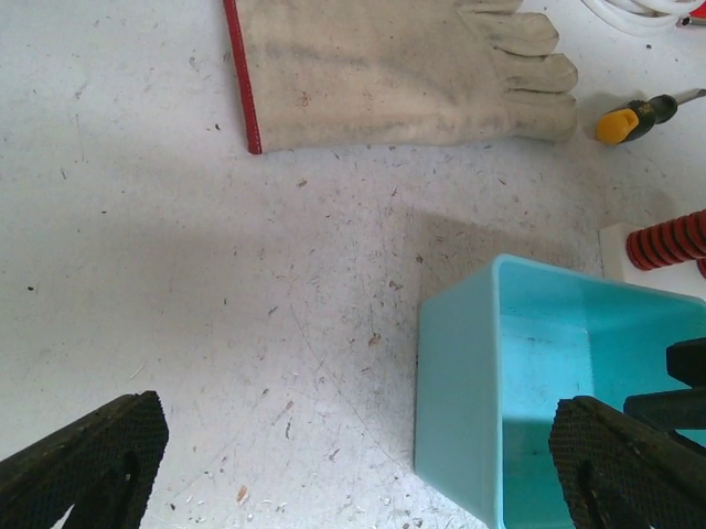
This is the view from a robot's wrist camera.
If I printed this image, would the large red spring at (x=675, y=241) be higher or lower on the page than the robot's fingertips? higher
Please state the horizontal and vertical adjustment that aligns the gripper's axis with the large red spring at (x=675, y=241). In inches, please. right: 7.9 inches / down: 1.2 inches
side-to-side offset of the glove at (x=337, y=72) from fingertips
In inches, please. left: 0.6 inches
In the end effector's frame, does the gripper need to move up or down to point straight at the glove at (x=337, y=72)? up
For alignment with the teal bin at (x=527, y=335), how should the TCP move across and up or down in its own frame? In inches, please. right: 4.0 inches / down: 3.1 inches
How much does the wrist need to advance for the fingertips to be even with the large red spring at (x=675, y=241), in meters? 0.185 meters
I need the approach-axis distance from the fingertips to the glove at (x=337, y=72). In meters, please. 0.187 meters
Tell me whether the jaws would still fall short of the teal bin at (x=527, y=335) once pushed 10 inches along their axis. no
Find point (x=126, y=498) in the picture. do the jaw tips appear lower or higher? higher
